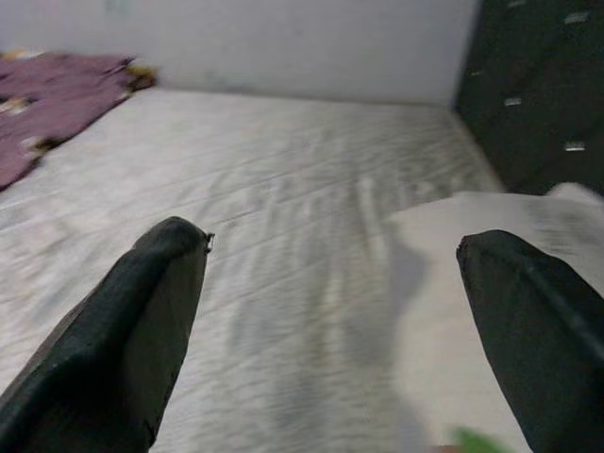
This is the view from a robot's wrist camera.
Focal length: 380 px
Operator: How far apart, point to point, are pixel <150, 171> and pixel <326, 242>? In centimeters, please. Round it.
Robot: Around 47 centimeters.
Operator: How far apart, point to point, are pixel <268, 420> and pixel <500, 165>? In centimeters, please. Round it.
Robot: Around 78 centimeters.
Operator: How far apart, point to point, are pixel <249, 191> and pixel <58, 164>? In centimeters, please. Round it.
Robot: Around 48 centimeters.
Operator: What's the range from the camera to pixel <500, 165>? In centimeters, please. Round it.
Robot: I'd estimate 91 centimeters.
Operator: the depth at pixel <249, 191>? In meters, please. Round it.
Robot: Looks like 0.86 meters.
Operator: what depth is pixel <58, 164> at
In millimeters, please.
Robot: Roughly 927 millimeters.
